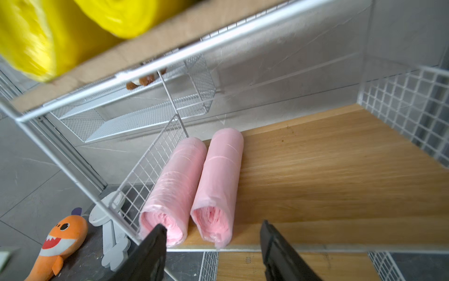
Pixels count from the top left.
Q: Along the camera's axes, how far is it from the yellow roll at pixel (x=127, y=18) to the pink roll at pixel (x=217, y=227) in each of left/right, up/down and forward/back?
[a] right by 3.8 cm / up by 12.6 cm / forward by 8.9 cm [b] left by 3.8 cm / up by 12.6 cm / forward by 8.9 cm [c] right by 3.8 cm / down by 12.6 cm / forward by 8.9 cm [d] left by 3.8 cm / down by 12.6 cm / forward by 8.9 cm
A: c
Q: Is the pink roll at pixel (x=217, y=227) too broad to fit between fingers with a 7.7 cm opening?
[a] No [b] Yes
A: a
